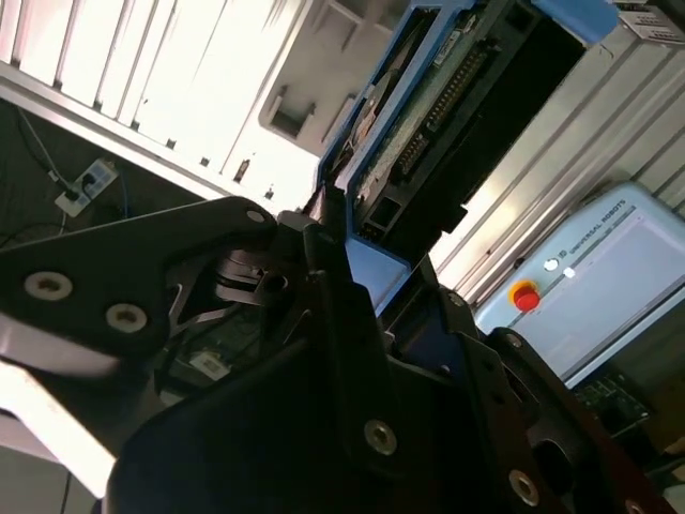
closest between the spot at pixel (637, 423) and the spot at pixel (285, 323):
spot at pixel (285, 323)
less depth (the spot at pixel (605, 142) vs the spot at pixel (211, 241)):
spot at pixel (211, 241)
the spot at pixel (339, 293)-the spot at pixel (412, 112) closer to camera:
spot at pixel (339, 293)
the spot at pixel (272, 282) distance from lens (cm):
11.3
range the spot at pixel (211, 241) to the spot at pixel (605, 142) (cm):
51.5
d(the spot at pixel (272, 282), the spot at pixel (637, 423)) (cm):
239.8
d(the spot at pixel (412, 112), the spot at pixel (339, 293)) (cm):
6.8
